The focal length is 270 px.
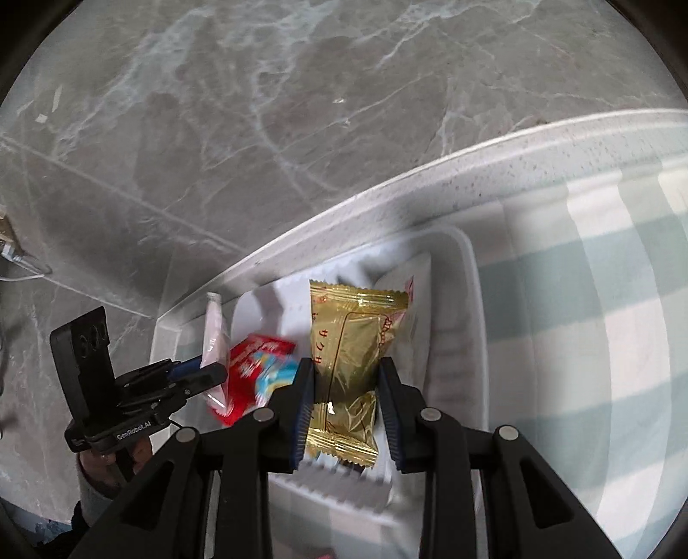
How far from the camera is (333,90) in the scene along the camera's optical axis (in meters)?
0.102

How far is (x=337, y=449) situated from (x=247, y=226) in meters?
0.184

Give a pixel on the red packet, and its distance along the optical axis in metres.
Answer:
(249, 369), 0.221 metres

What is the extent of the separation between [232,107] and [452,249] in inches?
5.97

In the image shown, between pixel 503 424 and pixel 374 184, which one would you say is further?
pixel 374 184

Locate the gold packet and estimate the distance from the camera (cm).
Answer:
(353, 343), 11.3 cm

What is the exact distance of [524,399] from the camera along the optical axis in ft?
0.385

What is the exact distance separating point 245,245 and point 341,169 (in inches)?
5.11

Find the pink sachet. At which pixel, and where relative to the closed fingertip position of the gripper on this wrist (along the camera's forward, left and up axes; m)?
(215, 339), offset (0.072, 0.110, 0.000)

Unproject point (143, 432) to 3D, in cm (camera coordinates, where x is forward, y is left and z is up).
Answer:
(12.6, 14.1, -9.6)

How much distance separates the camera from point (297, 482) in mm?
167

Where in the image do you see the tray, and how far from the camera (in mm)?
(470, 302), 134 mm

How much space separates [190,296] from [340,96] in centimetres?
36.2

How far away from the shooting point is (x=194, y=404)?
0.364m

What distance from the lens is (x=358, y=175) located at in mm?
160

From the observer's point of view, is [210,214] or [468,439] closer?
[468,439]

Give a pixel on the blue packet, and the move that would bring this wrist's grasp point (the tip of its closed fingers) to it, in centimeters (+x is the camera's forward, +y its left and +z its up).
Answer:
(276, 373), offset (5.2, 5.1, -2.0)

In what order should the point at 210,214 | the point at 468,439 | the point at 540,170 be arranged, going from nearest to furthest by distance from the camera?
the point at 468,439, the point at 540,170, the point at 210,214

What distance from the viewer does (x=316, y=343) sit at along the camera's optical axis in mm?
118

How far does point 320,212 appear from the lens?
195mm

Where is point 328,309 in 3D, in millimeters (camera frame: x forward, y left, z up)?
(119, 8, -6)

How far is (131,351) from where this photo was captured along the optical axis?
0.439 m
